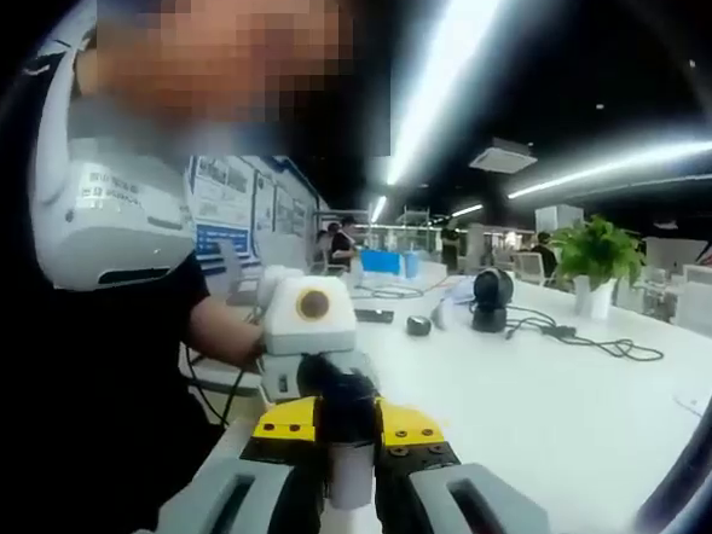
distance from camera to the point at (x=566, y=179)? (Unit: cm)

290.4

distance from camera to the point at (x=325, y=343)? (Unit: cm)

18.6

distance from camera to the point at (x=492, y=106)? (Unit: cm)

225.1

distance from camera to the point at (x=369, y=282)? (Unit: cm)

117.7

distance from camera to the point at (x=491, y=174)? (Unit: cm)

407.0

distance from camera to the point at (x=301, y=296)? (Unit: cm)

18.5

